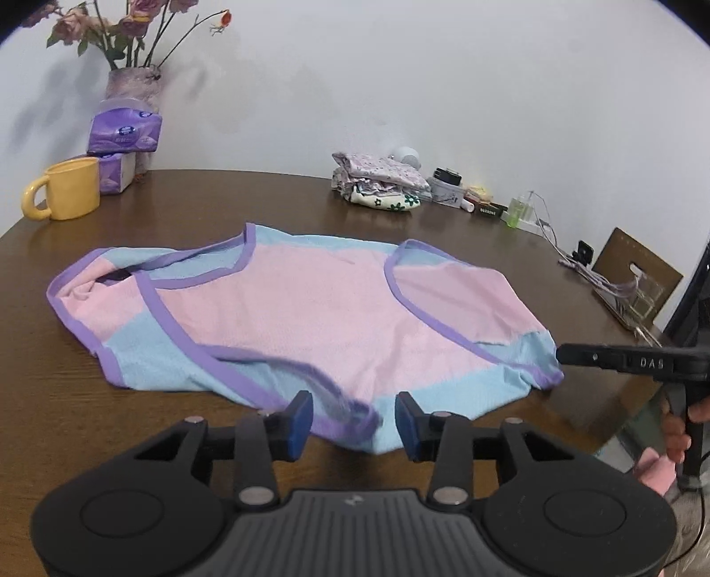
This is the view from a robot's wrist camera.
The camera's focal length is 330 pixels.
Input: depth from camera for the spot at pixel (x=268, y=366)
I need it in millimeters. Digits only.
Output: 221
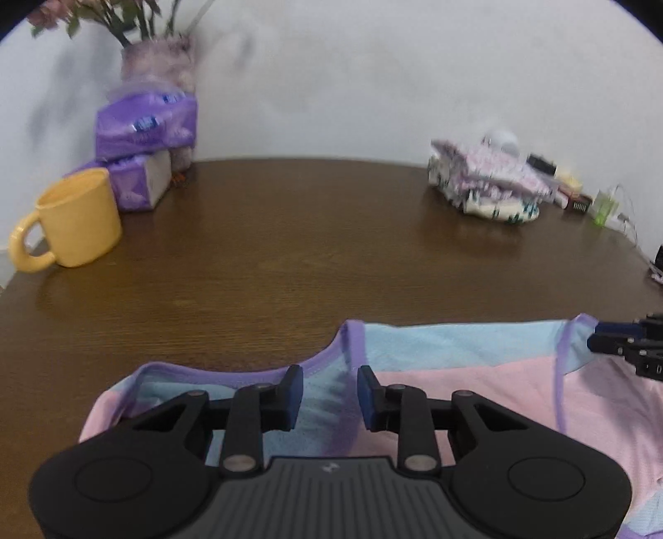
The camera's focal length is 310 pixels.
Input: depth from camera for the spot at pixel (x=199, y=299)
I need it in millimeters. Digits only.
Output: 234
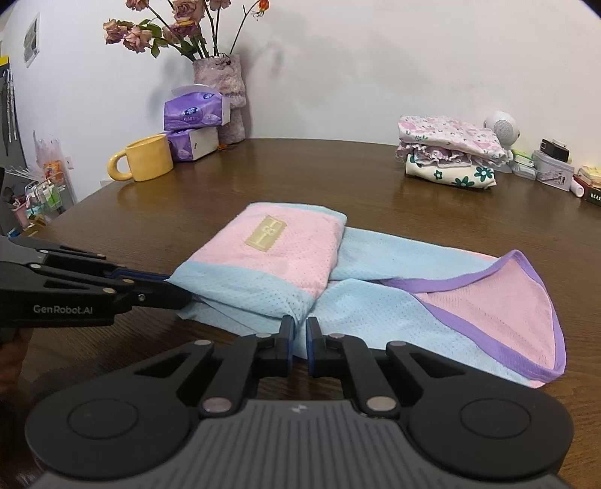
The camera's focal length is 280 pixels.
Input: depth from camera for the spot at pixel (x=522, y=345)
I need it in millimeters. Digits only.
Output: 146
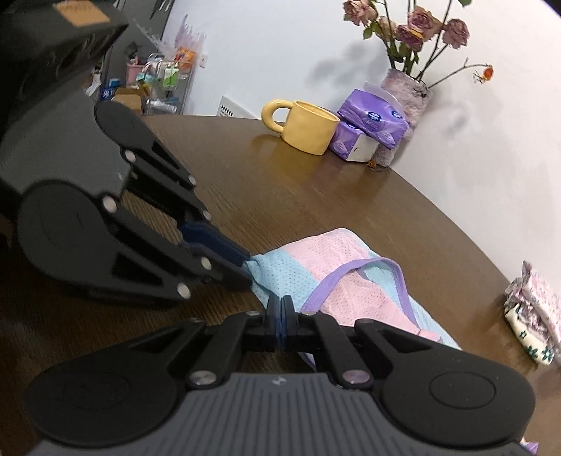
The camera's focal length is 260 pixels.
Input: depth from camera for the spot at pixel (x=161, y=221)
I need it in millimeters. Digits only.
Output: 214
